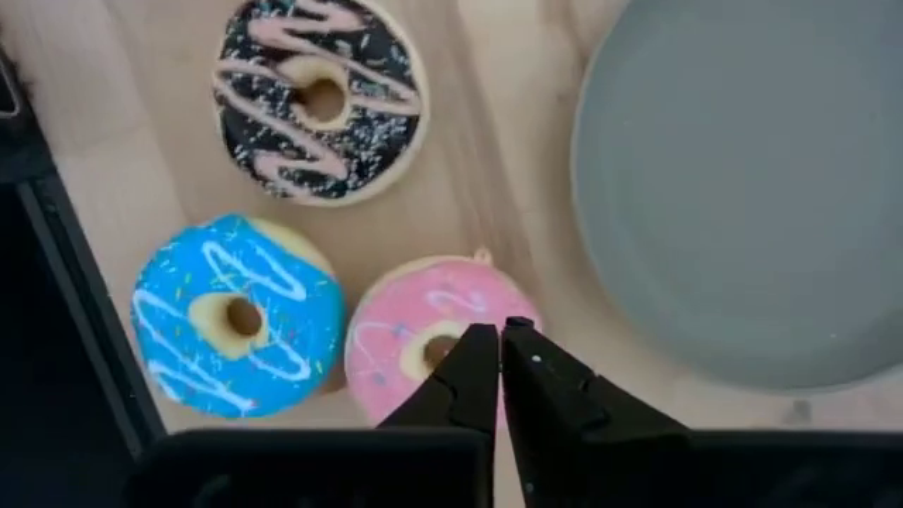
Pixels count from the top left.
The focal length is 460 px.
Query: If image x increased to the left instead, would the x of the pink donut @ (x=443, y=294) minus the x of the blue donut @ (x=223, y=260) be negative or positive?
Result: negative
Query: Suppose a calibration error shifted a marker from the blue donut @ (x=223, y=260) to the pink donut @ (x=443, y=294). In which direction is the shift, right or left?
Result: right
